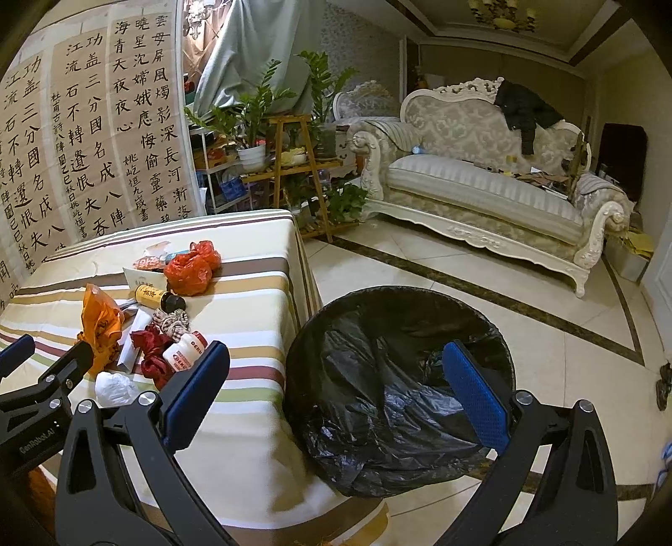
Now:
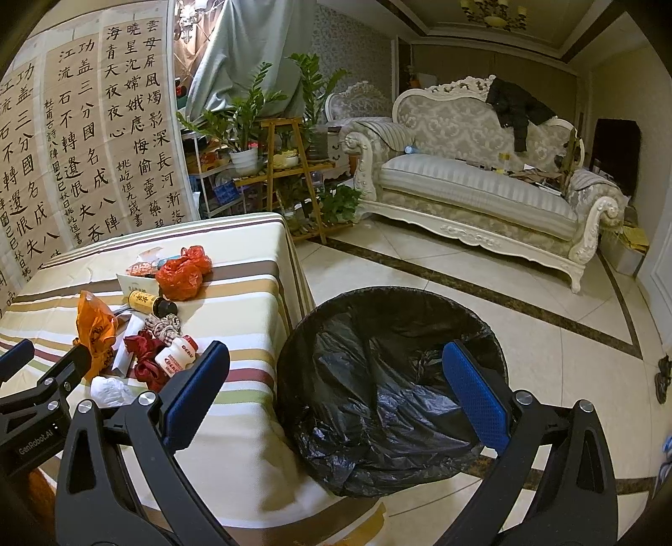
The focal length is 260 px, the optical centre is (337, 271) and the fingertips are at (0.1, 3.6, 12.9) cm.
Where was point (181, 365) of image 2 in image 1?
[189, 362]
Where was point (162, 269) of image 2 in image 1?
[170, 263]
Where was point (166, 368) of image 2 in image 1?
[175, 364]
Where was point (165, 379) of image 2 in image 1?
[173, 376]
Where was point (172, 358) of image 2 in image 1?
[180, 354]
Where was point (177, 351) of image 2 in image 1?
[185, 347]
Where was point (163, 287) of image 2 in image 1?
[171, 282]
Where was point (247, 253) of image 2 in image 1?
[257, 249]
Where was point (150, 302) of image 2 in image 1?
[157, 297]
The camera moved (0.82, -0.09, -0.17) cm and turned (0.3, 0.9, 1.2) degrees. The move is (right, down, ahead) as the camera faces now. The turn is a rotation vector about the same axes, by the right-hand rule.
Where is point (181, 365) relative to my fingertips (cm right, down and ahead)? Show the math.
In image 1: (189, 362)
Lens distortion: too large to triangulate
Estimated depth ≈ 17.2 cm
Right of the camera ≈ -12.6 cm
Down from the camera ≈ 7.6 cm
From the fingertips = (right, down, depth) − fingertips = (-12.6, 7.6, 17.2) − (0.1, 3.6, 12.9) = (-12.7, 4.0, 4.3) cm
Would the fingertips close on that exact spot? no
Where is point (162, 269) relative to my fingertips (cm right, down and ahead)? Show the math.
In image 1: (170, 263)
Lens distortion: too large to triangulate
Estimated depth ≈ 24.3 cm
Right of the camera ≈ -19.6 cm
Down from the camera ≈ -0.3 cm
From the fingertips = (right, down, depth) − fingertips = (-19.6, -0.3, 24.3) − (0.1, 3.6, 12.9) = (-19.7, -3.9, 11.4) cm
Would the fingertips close on that exact spot? no
